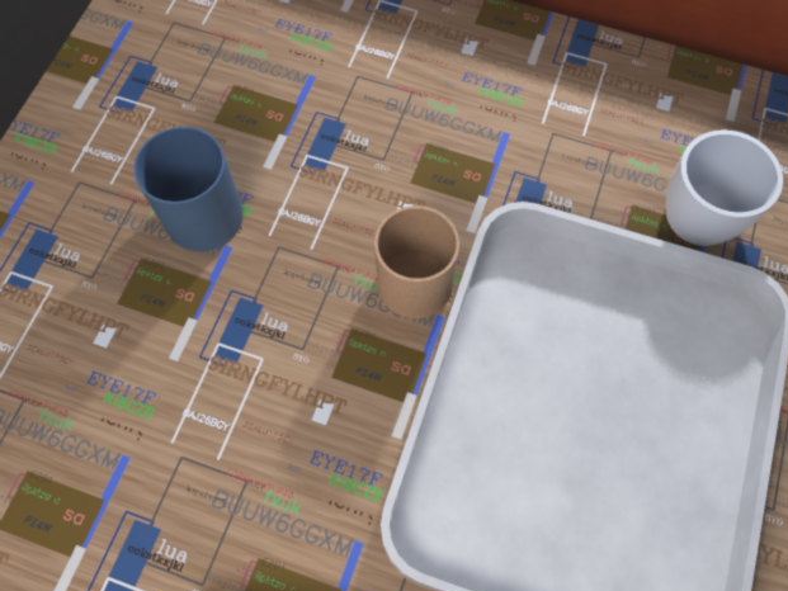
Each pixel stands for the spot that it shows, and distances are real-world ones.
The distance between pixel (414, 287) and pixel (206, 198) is 20.8 centimeters.
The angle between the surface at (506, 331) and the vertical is 90°.
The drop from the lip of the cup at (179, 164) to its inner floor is 9.2 centimeters.
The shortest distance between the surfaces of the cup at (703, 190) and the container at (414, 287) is 22.4 centimeters.
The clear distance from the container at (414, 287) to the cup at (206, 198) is 15.2 centimeters.
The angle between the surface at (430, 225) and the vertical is 0°.
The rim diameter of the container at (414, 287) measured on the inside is 7.1 centimeters.
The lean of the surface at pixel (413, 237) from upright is 0°.
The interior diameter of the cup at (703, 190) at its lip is 8.6 centimeters.
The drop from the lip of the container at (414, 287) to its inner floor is 8.6 centimeters.
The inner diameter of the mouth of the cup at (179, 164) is 7.9 centimeters.
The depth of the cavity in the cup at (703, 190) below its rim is 7.7 centimeters.
